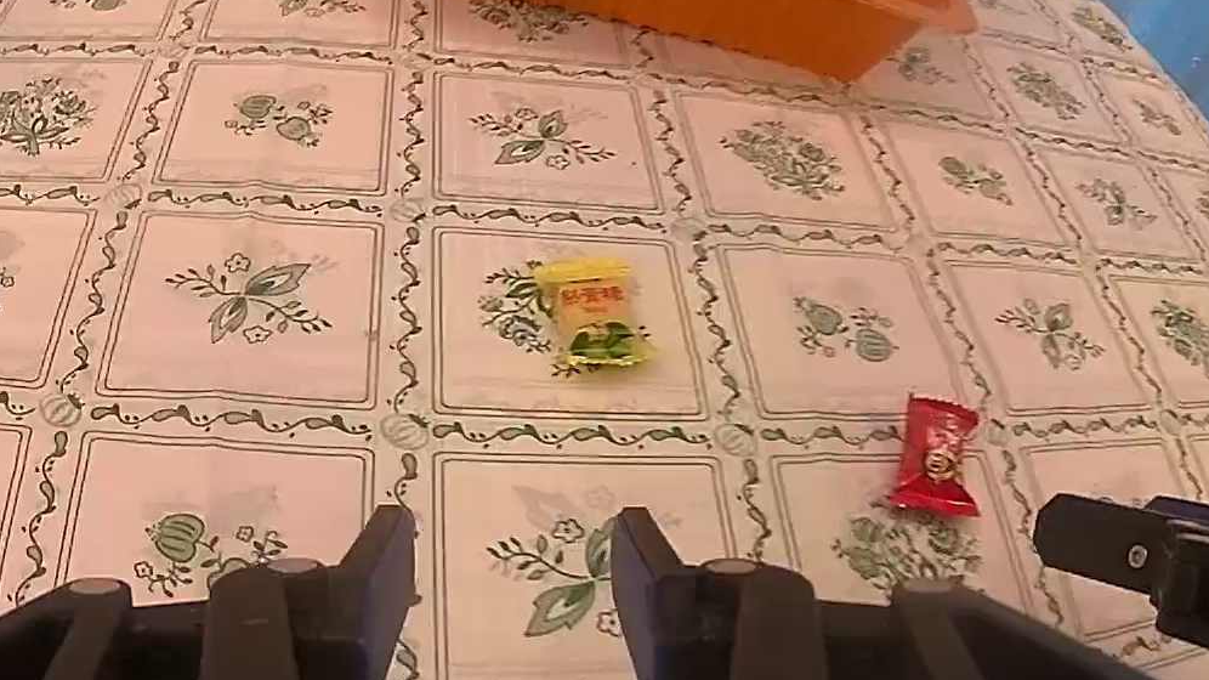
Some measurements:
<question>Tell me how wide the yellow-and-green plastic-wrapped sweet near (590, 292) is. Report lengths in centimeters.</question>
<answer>About 2.6 centimeters, judging by the image.</answer>
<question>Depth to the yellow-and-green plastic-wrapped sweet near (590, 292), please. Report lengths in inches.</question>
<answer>About 11.2 inches.</answer>
